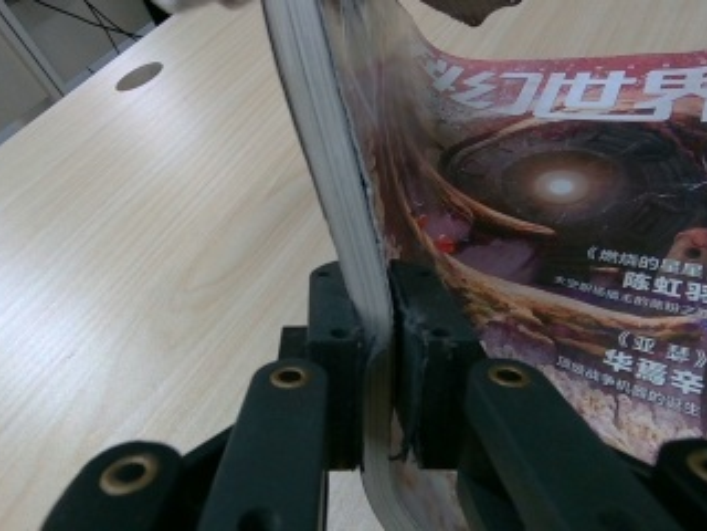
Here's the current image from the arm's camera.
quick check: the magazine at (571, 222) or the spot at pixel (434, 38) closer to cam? The magazine at (571, 222).
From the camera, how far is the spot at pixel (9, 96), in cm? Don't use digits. One hundred seventy-one centimetres.
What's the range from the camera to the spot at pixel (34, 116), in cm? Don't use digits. One hundred seventy-nine centimetres.
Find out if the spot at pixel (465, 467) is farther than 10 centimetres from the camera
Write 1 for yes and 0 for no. 0
